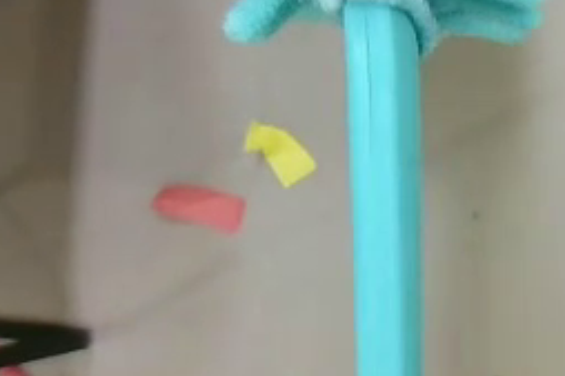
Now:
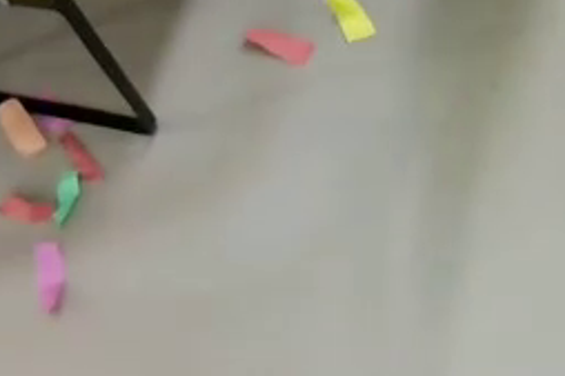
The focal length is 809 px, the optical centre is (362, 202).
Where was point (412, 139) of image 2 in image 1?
hidden
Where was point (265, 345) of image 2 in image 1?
out of view
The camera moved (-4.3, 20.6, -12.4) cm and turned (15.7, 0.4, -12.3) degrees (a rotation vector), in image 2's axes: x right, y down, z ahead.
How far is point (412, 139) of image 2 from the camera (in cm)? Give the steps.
Match in image 1: hidden, so can't triangulate
Estimated depth ≈ 51.1 cm
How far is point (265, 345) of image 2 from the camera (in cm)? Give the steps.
Match in image 1: out of view, so can't triangulate
Estimated depth ≈ 47.3 cm
